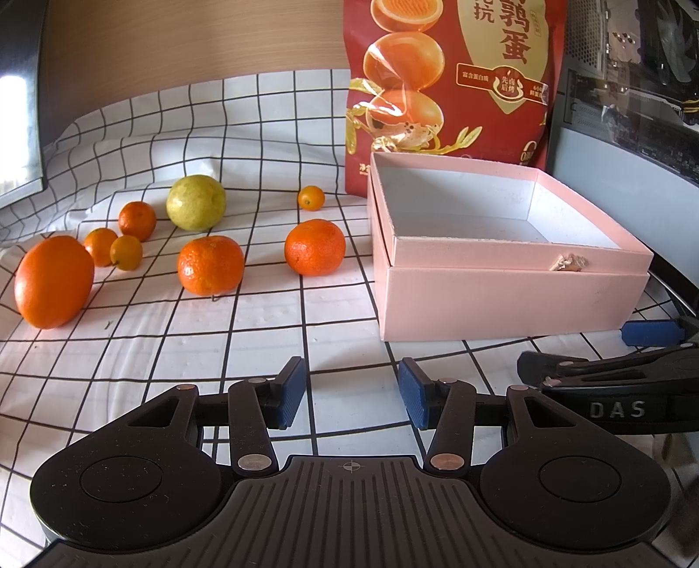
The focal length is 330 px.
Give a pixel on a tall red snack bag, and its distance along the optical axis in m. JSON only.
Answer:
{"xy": [446, 87], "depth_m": 0.288}

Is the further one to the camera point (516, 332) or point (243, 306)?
point (243, 306)

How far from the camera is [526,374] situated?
14.8cm

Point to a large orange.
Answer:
(53, 281)

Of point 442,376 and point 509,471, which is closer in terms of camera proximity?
point 509,471

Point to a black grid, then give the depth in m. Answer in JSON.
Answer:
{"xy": [245, 332], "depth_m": 0.199}

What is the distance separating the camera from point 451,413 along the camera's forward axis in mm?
79

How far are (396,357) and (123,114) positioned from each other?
1.558ft

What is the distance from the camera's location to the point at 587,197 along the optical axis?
1.023 ft

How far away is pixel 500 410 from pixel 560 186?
11.50 inches

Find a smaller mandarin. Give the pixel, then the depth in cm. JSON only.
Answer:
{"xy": [136, 220], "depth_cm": 28.9}

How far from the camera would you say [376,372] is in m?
0.17

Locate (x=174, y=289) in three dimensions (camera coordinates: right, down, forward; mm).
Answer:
(-141, 1, 236)

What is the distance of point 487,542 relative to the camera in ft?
0.12

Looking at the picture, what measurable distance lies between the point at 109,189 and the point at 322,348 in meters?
0.37

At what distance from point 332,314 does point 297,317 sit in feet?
0.08

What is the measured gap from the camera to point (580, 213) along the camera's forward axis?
24.5 centimetres

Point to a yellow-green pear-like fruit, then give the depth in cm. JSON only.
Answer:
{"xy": [195, 208], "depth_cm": 29.1}

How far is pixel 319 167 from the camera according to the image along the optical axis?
38.5cm

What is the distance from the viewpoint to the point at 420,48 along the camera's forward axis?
0.885 feet

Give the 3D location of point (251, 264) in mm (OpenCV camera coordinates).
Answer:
(-82, -19, 266)

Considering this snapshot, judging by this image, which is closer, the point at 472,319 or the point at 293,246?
the point at 472,319
